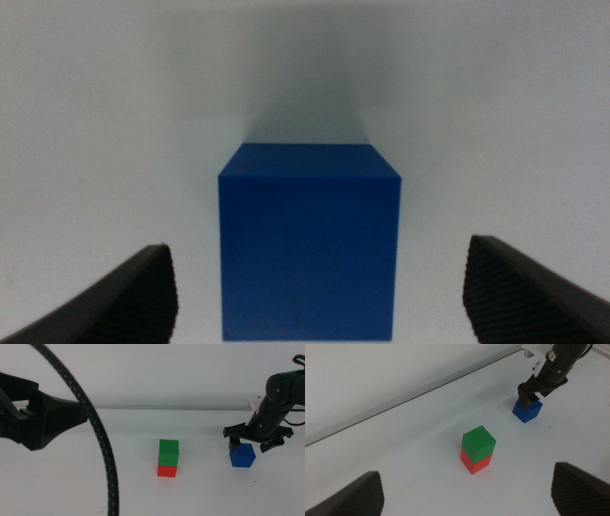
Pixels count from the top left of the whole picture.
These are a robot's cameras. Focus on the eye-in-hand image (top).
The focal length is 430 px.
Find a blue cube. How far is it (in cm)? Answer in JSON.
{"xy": [308, 250], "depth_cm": 12.8}
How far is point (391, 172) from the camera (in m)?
0.13
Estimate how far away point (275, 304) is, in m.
0.13
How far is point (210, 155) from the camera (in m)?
0.17
